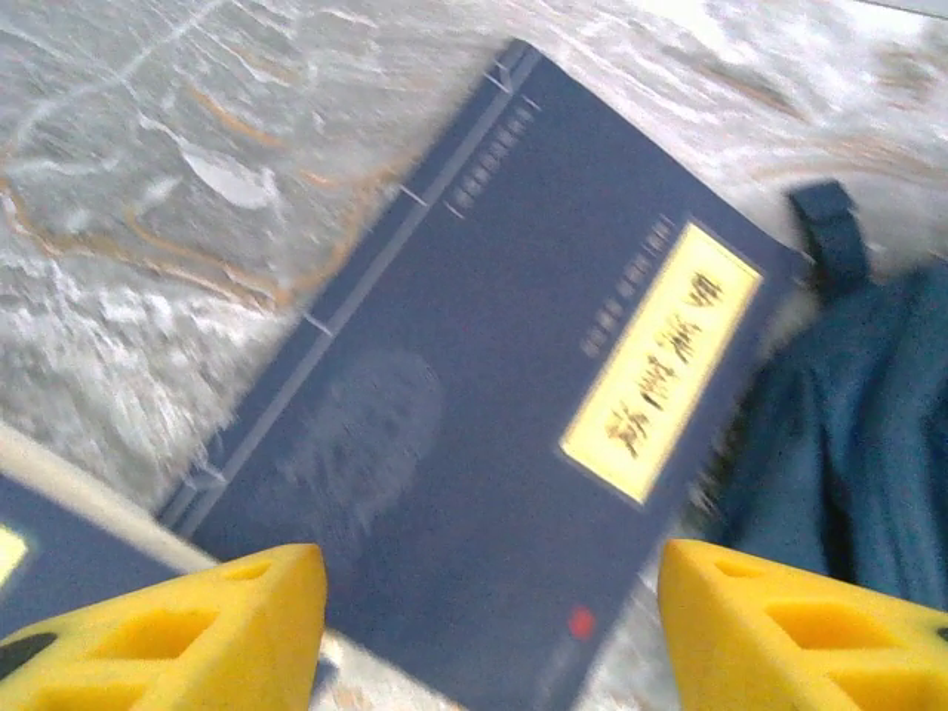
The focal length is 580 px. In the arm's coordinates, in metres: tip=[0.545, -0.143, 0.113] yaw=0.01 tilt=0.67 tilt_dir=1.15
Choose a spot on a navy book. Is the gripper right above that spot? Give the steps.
Navy book: pixel (489, 385)
Going straight down, the gripper lands at: (393, 510)
Error right in the image ≈ 0.030 m
Error up in the image ≈ 0.038 m
Image right, in the arm's axes = (cos(yaw), sin(yaw)) = (cos(0.01), sin(0.01)) = (1.000, 0.010)
Image up, in the arm's axes = (-sin(yaw), cos(yaw)) = (-0.010, 1.000)
Move = error right * image right + error up * image up = 0.030 * (1.000, 0.010) + 0.038 * (-0.010, 1.000) = (0.030, 0.038) m
New position = tip + move = (0.545, -0.143) + (0.030, 0.038) = (0.575, -0.105) m
Distance to move = sqrt(0.030^2 + 0.038^2) = 0.048 m
Lined up (within 0.02 m)? 0.048 >= 0.02, so no
